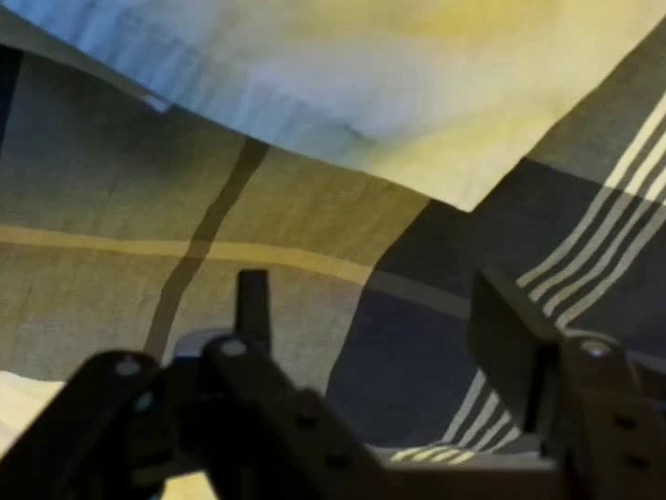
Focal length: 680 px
The depth of the sheet at (x=369, y=40) is 8 inches.
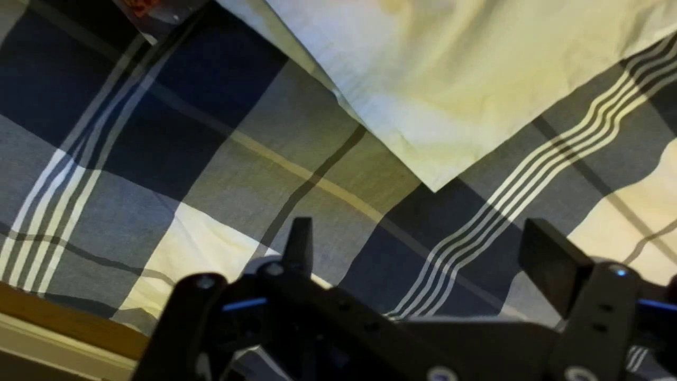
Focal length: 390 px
The depth of the surface at (x=589, y=75) is 11 inches.
